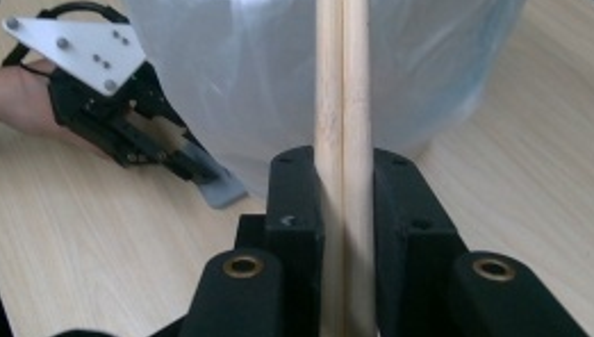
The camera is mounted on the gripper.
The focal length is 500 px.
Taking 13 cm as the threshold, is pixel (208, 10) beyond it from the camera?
yes
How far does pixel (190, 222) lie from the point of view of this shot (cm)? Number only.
40.0
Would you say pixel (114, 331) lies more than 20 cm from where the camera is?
yes
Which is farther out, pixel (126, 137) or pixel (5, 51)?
pixel (5, 51)
